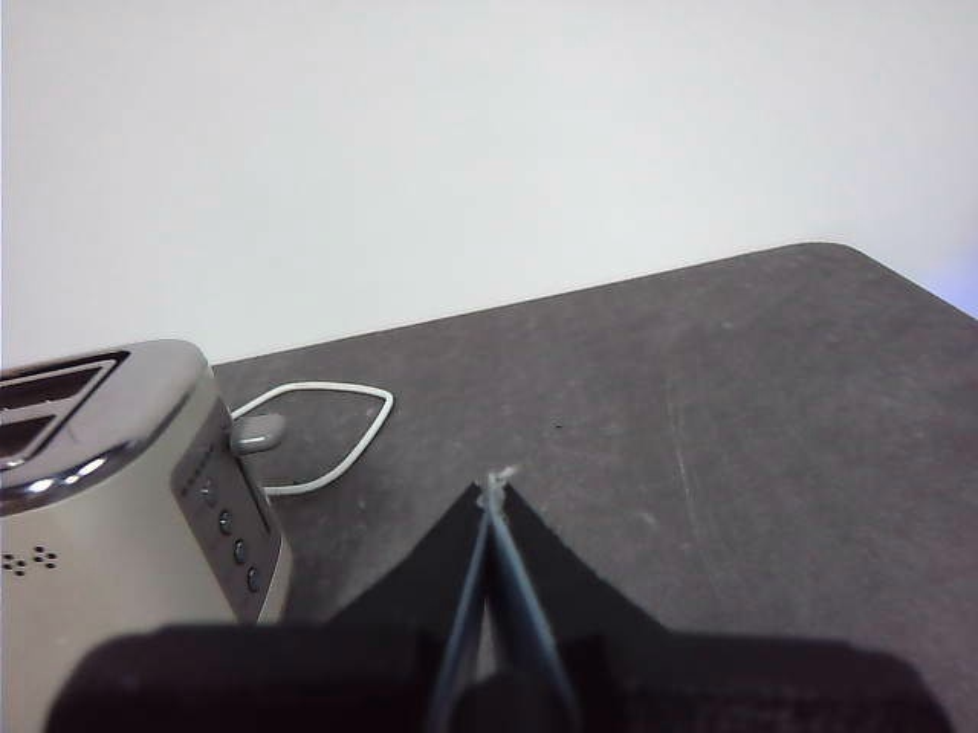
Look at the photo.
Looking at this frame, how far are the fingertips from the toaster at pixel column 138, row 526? Estimated at 24.3 cm.
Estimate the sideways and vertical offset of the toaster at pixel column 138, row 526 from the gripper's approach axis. It's 16.2 cm left and 10.7 cm down in the gripper's frame.
